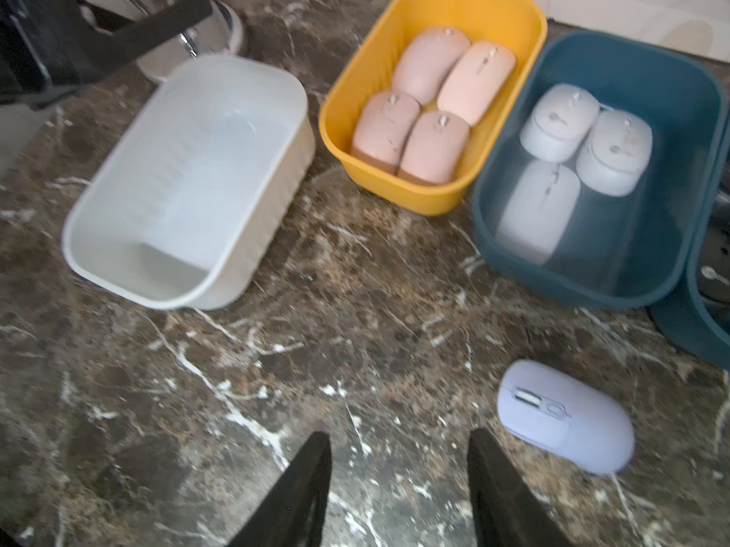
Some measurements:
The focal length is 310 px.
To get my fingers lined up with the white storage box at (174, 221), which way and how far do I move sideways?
left by 25.7 cm
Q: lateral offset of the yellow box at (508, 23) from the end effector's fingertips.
right by 11.9 cm
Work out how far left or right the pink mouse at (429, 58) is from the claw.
right by 3.2 cm
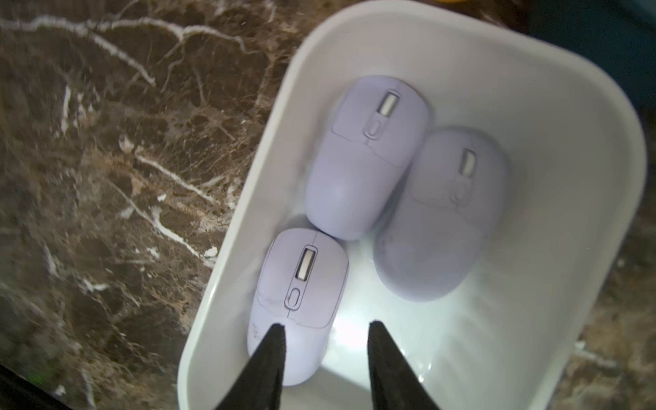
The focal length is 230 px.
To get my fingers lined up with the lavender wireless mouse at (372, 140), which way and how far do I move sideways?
right by 2.7 cm
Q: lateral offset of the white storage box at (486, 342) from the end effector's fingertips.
right by 10.0 cm
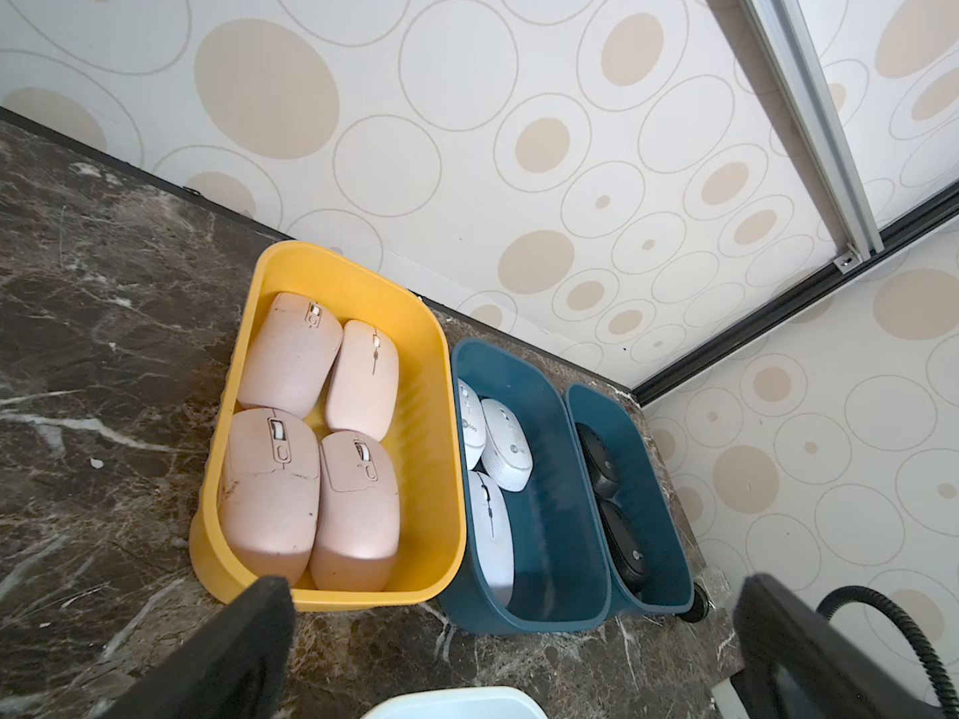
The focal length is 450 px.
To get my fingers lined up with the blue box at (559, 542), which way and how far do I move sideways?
right by 4.7 cm
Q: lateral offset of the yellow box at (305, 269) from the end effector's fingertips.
left by 16.6 cm
